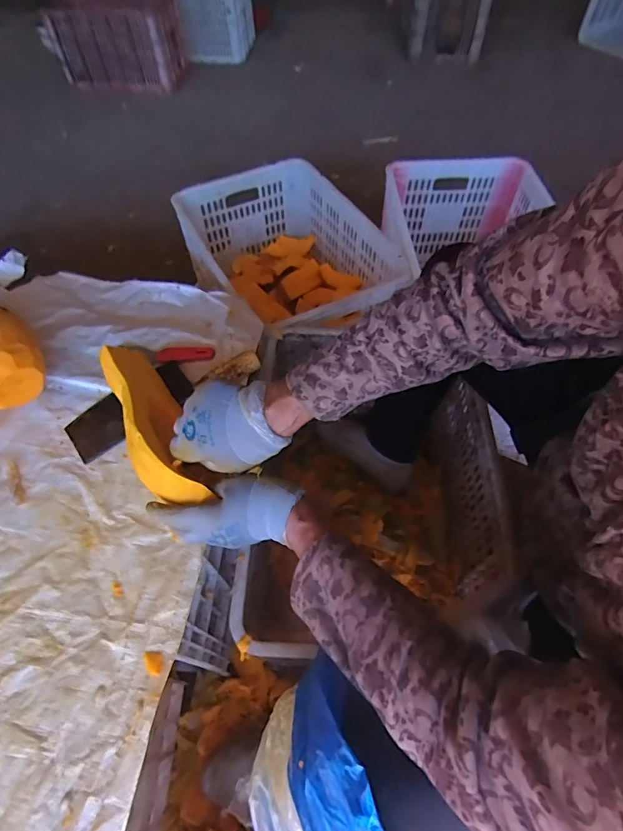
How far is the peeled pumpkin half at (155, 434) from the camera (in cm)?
54.3
